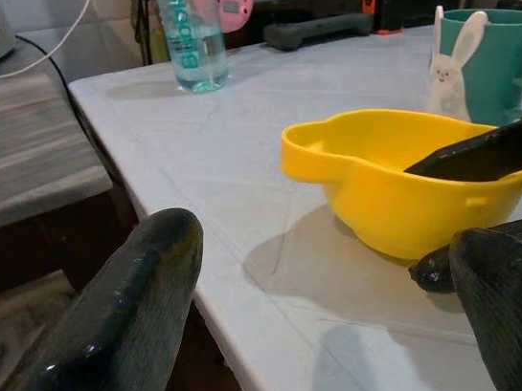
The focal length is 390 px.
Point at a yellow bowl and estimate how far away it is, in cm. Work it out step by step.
Position in the image: (404, 214)
Endpoints: (281, 159), (514, 205)
Apparent size = sqrt((514 - 281)^2 + (205 - 159)^2) = 237 px
Physical size: about 10.7 cm
Distance = focal length * physical size / apparent size = 390 * 10.7 / 237 = 17.6 cm
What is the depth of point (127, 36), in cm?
89.0
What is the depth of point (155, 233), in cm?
8.2
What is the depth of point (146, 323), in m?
0.066
